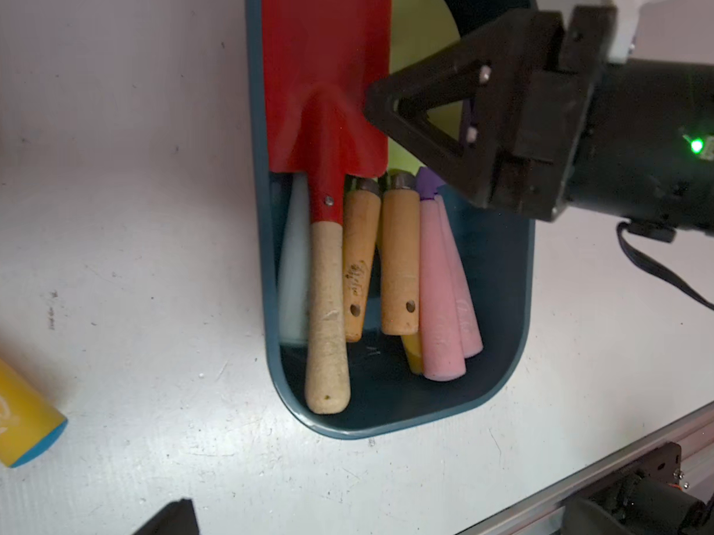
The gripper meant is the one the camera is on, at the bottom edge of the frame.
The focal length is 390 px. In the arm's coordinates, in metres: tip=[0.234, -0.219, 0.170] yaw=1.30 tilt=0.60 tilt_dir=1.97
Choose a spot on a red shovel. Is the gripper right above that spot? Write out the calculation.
Red shovel: pixel (325, 9)
Spot straight below the gripper: (278, 402)
Error right in the picture ~ 0.032 m
Error up in the picture ~ 0.173 m
Picture right, in the arm's axes = (cos(yaw), sin(yaw)) = (cos(1.30), sin(1.30)) = (0.267, 0.964)
Picture up, in the arm's axes = (-sin(yaw), cos(yaw)) = (-0.964, 0.267)
Move = error right * picture right + error up * picture up = 0.032 * (0.267, 0.964) + 0.173 * (-0.964, 0.267) = (-0.158, 0.077) m
New position = tip + move = (0.234, -0.219) + (-0.158, 0.077) = (0.076, -0.142) m
Length of the move = sqrt((-0.158)**2 + 0.077**2) = 0.176 m
Lined up (within 0.02 m)? 0.176 >= 0.02, so no
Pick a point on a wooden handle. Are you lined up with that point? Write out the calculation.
Wooden handle: pixel (325, 372)
Spot straight below the gripper: (278, 402)
Error right in the picture ~ 0.022 m
Error up in the picture ~ 0.010 m
Picture right, in the arm's axes = (cos(yaw), sin(yaw)) = (cos(1.30), sin(1.30)) = (0.267, 0.964)
Picture up, in the arm's axes = (-sin(yaw), cos(yaw)) = (-0.964, 0.267)
Move = error right * picture right + error up * picture up = 0.022 * (0.267, 0.964) + 0.010 * (-0.964, 0.267) = (-0.004, 0.024) m
New position = tip + move = (0.234, -0.219) + (-0.004, 0.024) = (0.230, -0.195) m
Length of the move = sqrt((-0.004)**2 + 0.024**2) = 0.024 m
Lined up (within 0.02 m)? 0.024 >= 0.02, so no
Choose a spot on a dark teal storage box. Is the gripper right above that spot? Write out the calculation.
Dark teal storage box: pixel (395, 399)
Spot straight below the gripper: (278, 402)
Error right in the picture ~ 0.070 m
Error up in the picture ~ -0.015 m
Picture right, in the arm's axes = (cos(yaw), sin(yaw)) = (cos(1.30), sin(1.30)) = (0.267, 0.964)
Picture up, in the arm's axes = (-sin(yaw), cos(yaw)) = (-0.964, 0.267)
Move = error right * picture right + error up * picture up = 0.070 * (0.267, 0.964) + (-0.015) * (-0.964, 0.267) = (0.033, 0.063) m
New position = tip + move = (0.234, -0.219) + (0.033, 0.063) = (0.267, -0.156) m
Length of the move = sqrt(0.033**2 + 0.063**2) = 0.071 m
Lined up (within 0.02 m)? 0.071 >= 0.02, so no
